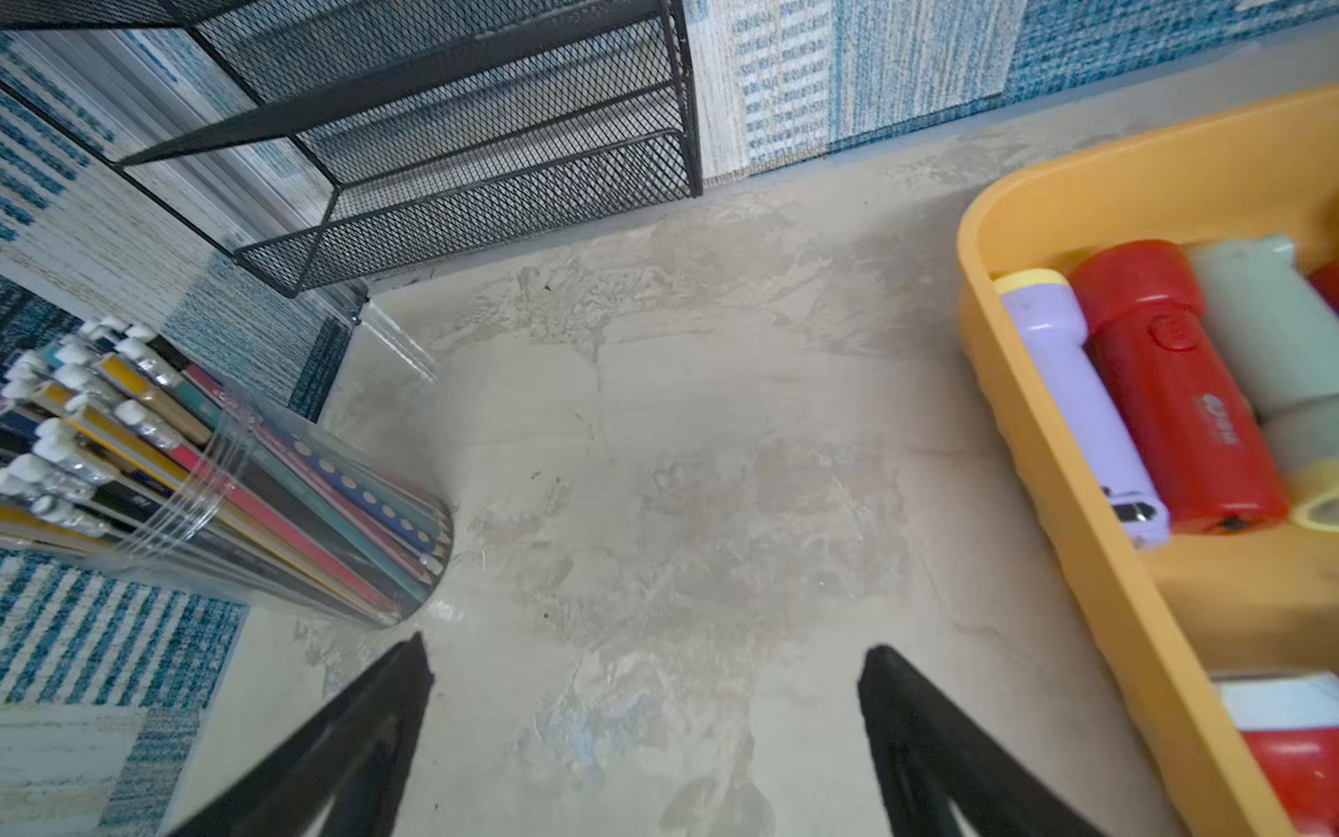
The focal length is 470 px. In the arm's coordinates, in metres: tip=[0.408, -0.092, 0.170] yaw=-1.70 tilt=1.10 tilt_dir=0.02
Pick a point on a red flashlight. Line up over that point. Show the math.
Red flashlight: pixel (1178, 399)
Going straight down, the gripper lands at: (741, 717)
Offset right in the picture ~ 0.193 m
Offset up in the picture ~ 0.098 m
Picture right, in the arm's axes = (cos(yaw), sin(yaw)) = (cos(-1.70), sin(-1.70)) = (-0.129, -0.992)
Picture up, in the arm's axes = (-sin(yaw), cos(yaw)) = (0.992, -0.129)
Move = offset right * picture right + offset up * picture up = 0.193 * (-0.129, -0.992) + 0.098 * (0.992, -0.129) = (0.072, -0.204) m
New position = tip + move = (0.408, -0.092) + (0.072, -0.204) = (0.480, -0.296) m
Distance to move = sqrt(0.072**2 + (-0.204)**2) = 0.216 m
Lined up already (within 0.02 m)? 0.216 >= 0.02, so no
